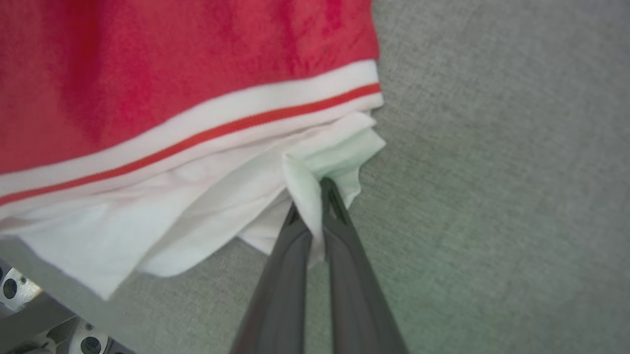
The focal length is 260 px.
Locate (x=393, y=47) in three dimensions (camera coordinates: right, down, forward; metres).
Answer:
(0.030, -0.049, 0.095)

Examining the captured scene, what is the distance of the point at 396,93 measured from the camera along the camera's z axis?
0.316 feet

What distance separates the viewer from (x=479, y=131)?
9.6cm

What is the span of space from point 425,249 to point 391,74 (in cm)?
6.9

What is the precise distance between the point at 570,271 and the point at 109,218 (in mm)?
184

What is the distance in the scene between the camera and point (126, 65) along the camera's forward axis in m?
0.097

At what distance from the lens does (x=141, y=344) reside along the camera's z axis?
110 millimetres

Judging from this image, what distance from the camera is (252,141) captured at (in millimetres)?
96

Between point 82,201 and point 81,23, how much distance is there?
0.226 ft

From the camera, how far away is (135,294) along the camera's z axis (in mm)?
109

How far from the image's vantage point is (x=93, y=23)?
93mm

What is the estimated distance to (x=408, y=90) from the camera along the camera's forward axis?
9.6 centimetres

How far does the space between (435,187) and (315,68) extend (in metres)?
0.064

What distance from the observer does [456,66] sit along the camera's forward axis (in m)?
0.095

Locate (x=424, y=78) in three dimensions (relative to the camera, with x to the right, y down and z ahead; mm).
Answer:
(42, -37, 96)

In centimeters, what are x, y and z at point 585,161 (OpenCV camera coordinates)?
(10.7, -0.6, 9.6)

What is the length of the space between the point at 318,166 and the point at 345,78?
0.035 meters

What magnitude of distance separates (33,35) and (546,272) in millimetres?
217
